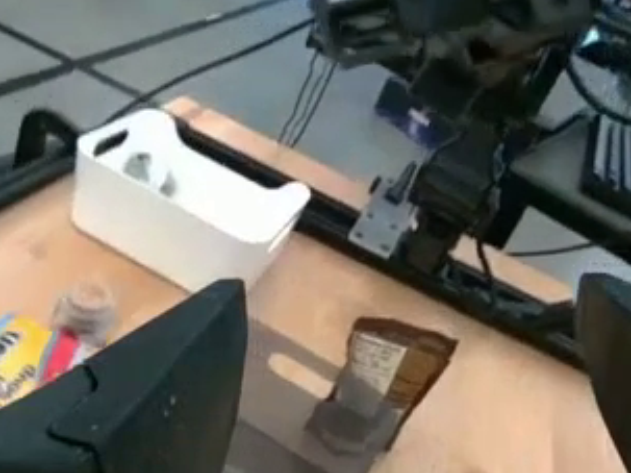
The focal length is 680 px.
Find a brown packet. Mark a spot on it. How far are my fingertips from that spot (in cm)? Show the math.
Where the fingertips would meet: pixel (407, 298), depth ≈ 11.0 cm
Brown packet: pixel (396, 359), depth ≈ 48.0 cm
Ahead = object depth - fingertip depth = 48.0 - 11.0 = 37.0 cm
Right of the fingertips ≈ 2.7 cm
Down from the fingertips ≈ 10.9 cm
Distance = √(ahead² + right² + down²) = √(37.0² + 2.7² + 10.9²) = 38.7 cm
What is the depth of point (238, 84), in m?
3.258
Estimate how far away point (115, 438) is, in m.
0.061
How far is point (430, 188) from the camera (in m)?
0.705
